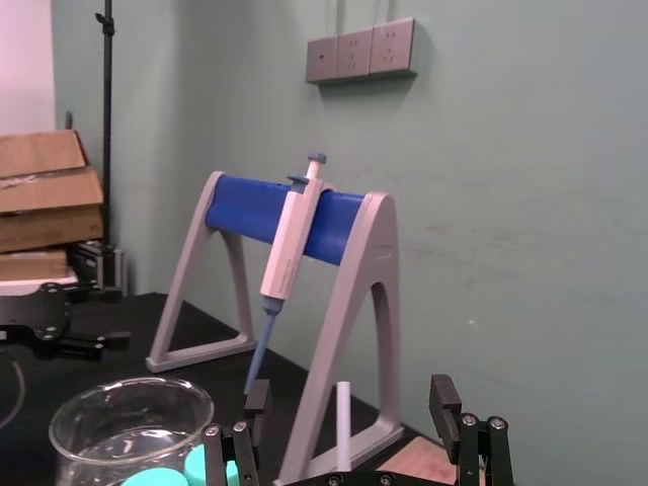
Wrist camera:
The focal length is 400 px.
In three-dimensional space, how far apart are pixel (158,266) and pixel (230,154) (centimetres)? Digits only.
60.1
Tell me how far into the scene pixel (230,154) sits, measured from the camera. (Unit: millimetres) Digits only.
1135
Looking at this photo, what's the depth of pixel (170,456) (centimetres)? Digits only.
22.1
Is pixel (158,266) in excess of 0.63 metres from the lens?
yep
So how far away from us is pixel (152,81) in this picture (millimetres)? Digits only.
1418
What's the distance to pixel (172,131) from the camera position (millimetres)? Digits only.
1348
